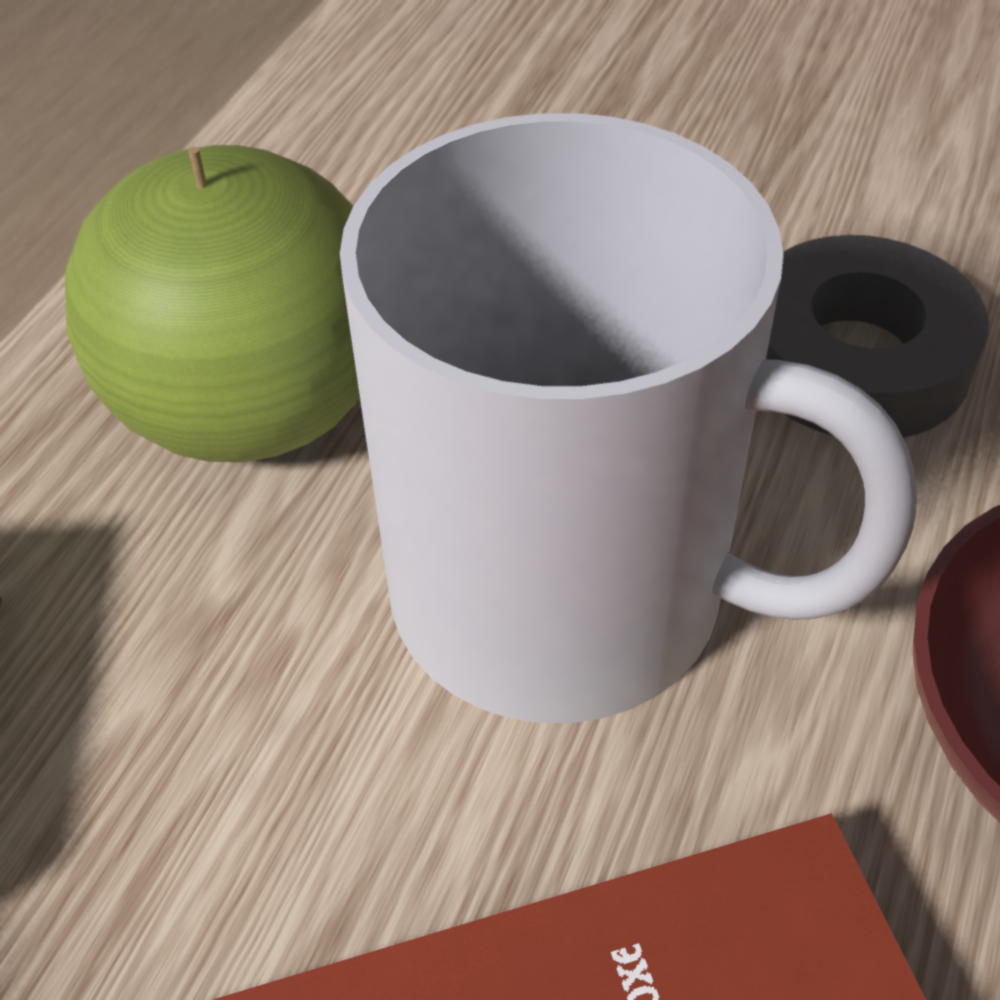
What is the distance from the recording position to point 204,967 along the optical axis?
275 millimetres

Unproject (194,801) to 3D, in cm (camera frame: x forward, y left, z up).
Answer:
(29.9, 7.0, -6.9)

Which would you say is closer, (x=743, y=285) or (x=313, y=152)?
(x=743, y=285)

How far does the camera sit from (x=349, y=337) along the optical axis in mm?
327

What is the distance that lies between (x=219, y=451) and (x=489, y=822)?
116mm

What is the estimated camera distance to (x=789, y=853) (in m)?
0.271

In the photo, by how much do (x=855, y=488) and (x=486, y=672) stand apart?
4.76 inches

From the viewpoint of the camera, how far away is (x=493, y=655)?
29.2 cm

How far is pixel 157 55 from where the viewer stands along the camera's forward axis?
5.943 feet

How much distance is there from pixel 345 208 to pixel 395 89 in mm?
164

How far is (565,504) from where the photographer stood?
24.8 cm

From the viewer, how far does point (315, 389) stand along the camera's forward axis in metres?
0.326

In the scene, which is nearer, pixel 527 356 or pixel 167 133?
pixel 527 356

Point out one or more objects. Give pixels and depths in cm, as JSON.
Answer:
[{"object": "mug", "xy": [591, 486], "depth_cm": 24.4}]

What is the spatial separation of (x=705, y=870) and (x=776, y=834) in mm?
17

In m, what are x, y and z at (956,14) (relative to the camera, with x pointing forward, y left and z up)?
(0.504, -0.175, 0.187)

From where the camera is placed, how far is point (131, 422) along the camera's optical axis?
333 millimetres

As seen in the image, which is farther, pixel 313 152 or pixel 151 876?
pixel 313 152
